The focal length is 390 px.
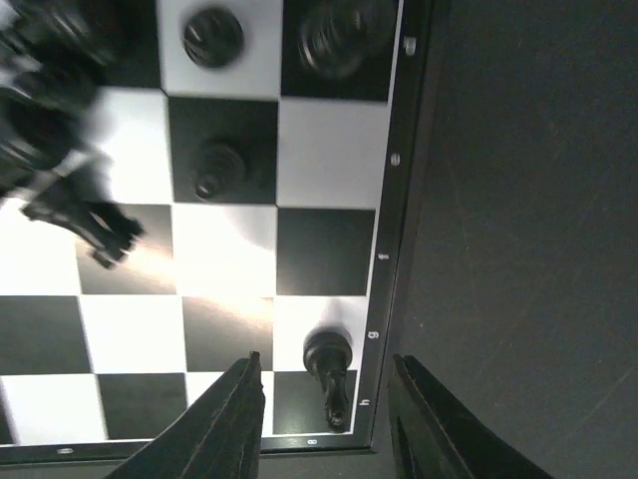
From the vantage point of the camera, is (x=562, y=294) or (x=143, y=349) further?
(x=562, y=294)

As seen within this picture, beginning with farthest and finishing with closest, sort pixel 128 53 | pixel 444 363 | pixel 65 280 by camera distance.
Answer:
pixel 444 363, pixel 65 280, pixel 128 53

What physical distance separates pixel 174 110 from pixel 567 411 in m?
0.219

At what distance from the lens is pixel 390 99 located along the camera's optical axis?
0.372 feet

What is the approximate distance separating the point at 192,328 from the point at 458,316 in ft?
0.348

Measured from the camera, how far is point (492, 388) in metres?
0.179

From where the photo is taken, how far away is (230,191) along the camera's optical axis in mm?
117

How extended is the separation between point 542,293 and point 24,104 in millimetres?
189

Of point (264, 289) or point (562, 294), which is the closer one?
point (264, 289)

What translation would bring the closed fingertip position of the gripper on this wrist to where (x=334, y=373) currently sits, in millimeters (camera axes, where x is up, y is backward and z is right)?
(-11, -36, 4)

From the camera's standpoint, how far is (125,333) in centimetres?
13.2

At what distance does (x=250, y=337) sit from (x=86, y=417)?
0.070m

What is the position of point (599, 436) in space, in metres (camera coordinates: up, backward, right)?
(-0.101, -0.199, 0.147)

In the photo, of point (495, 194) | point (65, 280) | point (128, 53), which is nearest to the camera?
point (128, 53)

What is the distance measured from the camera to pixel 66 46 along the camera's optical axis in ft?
0.297

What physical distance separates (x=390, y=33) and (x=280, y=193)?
2.15 inches

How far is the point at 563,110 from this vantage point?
0.136 m

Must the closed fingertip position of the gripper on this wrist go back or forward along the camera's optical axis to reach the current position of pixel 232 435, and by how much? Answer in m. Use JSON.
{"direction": "back", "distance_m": 0.029}

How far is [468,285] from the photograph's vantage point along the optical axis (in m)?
0.158

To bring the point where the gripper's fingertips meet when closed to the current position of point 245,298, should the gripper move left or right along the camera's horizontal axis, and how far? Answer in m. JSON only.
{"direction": "left", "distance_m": 0.026}

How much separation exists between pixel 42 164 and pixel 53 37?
30mm

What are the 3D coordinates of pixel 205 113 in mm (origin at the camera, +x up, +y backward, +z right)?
(36, -109, -31)

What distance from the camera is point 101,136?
109mm

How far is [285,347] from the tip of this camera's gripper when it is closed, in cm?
4.7

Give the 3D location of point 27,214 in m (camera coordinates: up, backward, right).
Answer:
(0.007, -0.100, -0.074)

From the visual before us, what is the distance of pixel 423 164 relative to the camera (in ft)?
0.403

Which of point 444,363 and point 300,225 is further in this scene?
point 444,363
